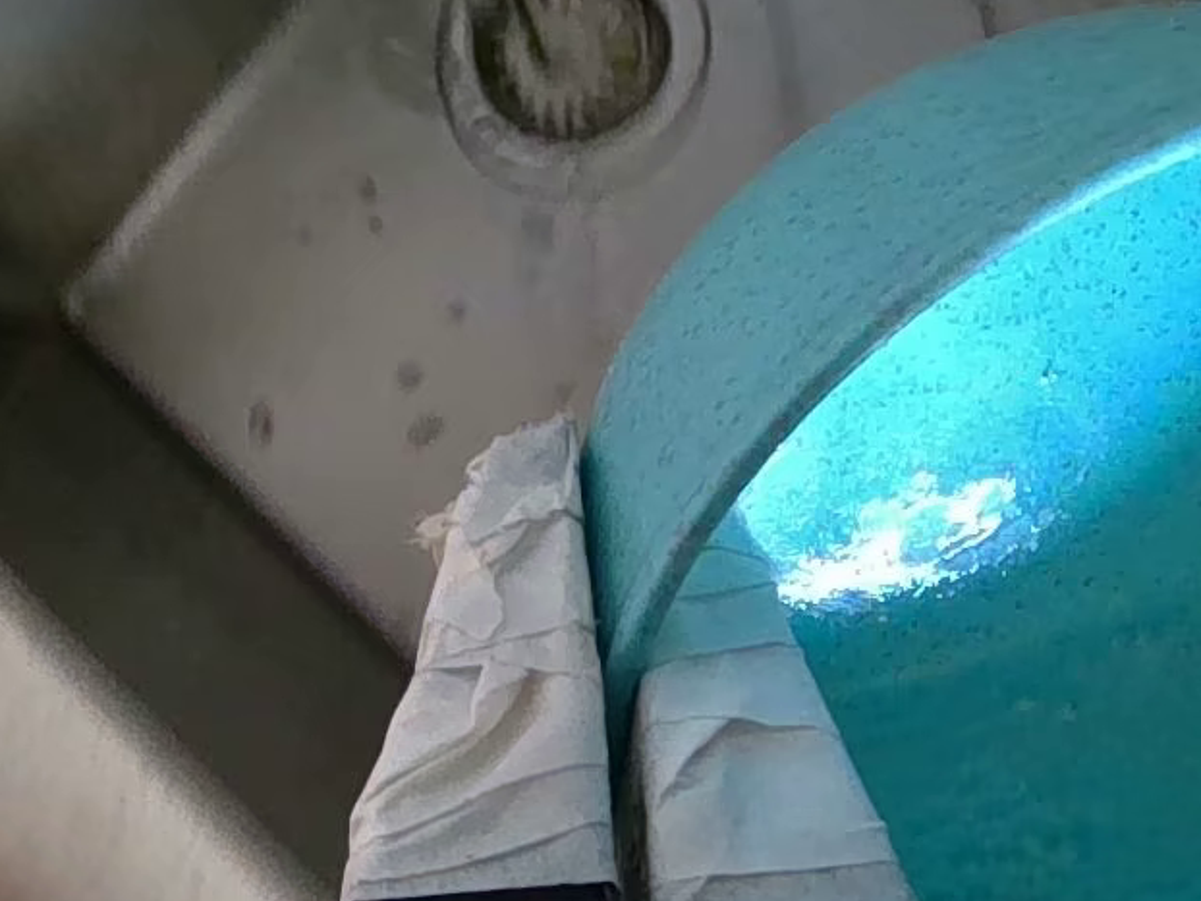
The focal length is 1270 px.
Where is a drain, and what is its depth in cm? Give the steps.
Pixel: (576, 20)
Opposite edges: (439, 53), (707, 53)
Span in the image = 707 - 439 = 268 px
True span ≈ 11.0 cm
Distance from the camera = focal length · true span / span in the image = 1270 · 11.0 / 268 = 52.1 cm
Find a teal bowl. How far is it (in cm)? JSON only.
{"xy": [1159, 361], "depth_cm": 14.7}
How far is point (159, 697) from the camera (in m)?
0.352
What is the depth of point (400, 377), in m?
0.532
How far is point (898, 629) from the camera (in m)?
0.163
